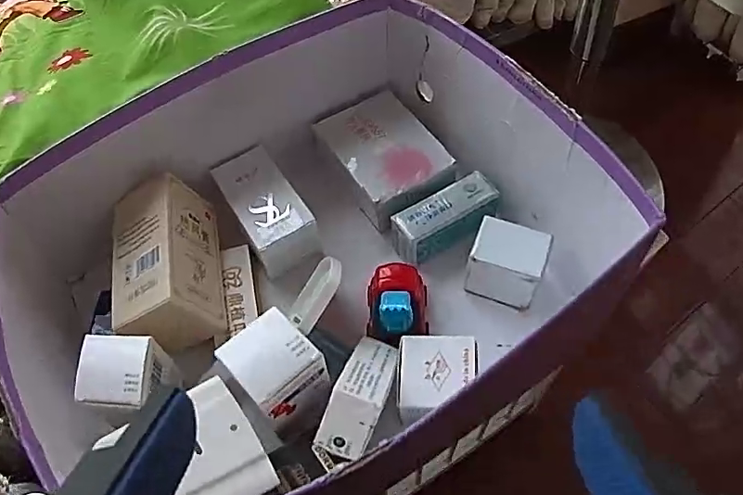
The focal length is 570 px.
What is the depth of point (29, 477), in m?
0.20
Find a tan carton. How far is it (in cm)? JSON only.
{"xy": [167, 260], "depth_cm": 30.5}
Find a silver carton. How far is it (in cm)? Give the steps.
Position in the image: (264, 213)
Endpoints: (241, 226), (297, 194)
Size in the image = sqrt((297 - 241)^2 + (226 - 194)^2) = 64 px
Real size: about 4.2 cm
Distance from the camera = focal length * real size / size in the image = 570 * 4.2 / 64 = 37.4 cm
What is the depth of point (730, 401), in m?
0.81
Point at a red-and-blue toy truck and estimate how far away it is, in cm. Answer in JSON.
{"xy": [399, 301], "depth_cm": 31.0}
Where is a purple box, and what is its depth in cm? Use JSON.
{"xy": [527, 90], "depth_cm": 31.3}
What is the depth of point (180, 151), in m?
0.36
